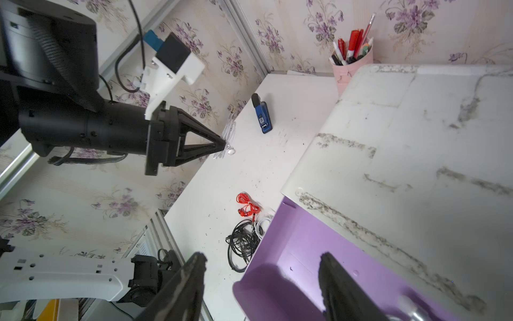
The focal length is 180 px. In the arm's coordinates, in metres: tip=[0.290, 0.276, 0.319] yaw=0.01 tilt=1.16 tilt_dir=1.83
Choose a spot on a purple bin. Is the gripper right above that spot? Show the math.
Purple bin: at (276, 292)
Where the gripper would land: (310, 278)
Gap right in the image ≈ -0.071 m
Gap up in the image ≈ -0.007 m
Image right, in the arm's axes = (cos(yaw), sin(yaw)) = (cos(0.01), sin(0.01)) = (1.000, 0.010)
Image up, in the arm's axes = (-sin(yaw), cos(yaw)) = (-0.010, 1.000)
Move = gap right × image right + gap up × image up = -0.071 × (1.000, 0.010) + (-0.007) × (-0.010, 1.000) = (-0.071, -0.008) m
Target = tip + move = (0.290, 0.276) + (-0.071, -0.008) = (0.219, 0.268) m
Length of the move = √((-0.071)² + (-0.008)²) = 0.071 m
Lined up (within 0.02 m)? 0.071 ≥ 0.02, so no
